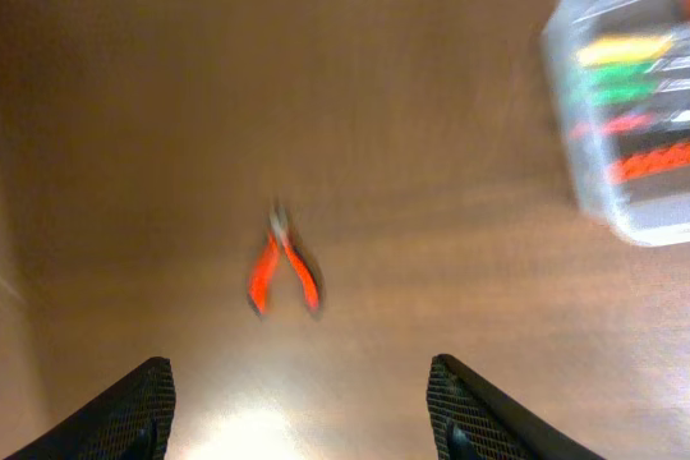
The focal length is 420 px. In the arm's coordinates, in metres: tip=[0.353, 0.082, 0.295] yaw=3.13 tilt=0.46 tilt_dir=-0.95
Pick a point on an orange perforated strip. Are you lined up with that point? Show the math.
Orange perforated strip: pixel (684, 153)
Spot straight below the gripper: (396, 240)
Error right in the image ~ 0.215 m
Error up in the image ~ 0.076 m
Image right, in the arm's axes = (cos(yaw), sin(yaw)) = (cos(3.13), sin(3.13)) = (-1.000, 0.012)
Image up, in the arm's axes = (-sin(yaw), cos(yaw)) = (-0.012, -1.000)
Move = error right * image right + error up * image up = 0.215 * (-1.000, 0.012) + 0.076 * (-0.012, -1.000) = (-0.216, -0.073) m
New position = tip + move = (0.353, 0.082) + (-0.216, -0.073) = (0.137, 0.009) m
Length of the move = sqrt((-0.216)**2 + (-0.073)**2) = 0.228 m
Lined up (within 0.02 m)? 0.228 >= 0.02, so no
